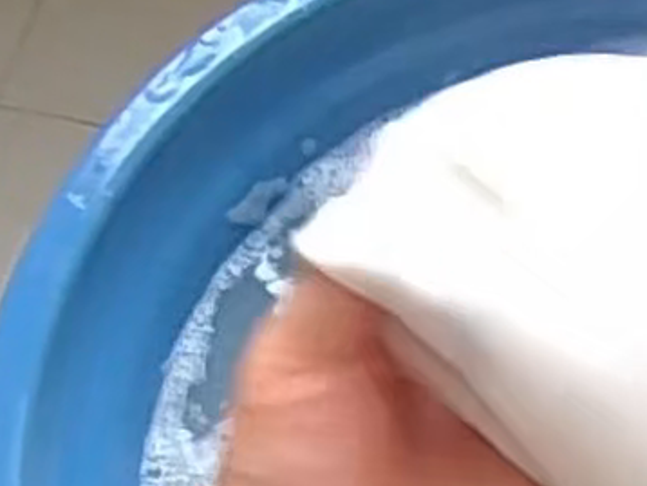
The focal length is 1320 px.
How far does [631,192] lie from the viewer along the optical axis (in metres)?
0.260

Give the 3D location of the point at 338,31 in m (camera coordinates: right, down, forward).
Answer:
(0.007, -0.089, 0.570)

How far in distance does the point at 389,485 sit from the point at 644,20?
368 mm

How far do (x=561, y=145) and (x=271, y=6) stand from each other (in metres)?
0.316

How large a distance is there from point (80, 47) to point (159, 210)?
62.7 centimetres

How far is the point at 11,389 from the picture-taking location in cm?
48.6

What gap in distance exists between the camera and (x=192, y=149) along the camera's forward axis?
0.548 meters

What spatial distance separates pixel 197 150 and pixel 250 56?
0.045 metres

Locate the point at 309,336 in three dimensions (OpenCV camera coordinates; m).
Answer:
(-0.003, 0.020, 0.279)

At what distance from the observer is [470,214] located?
0.863 feet

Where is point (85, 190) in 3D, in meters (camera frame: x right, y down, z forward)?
(-0.091, -0.020, 0.528)

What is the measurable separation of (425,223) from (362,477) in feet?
0.187

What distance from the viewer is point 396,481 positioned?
280mm

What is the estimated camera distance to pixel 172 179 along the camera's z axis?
54.2cm

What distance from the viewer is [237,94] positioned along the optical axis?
0.557m

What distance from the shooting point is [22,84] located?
3.646 ft

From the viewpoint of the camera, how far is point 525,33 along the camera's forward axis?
591 mm
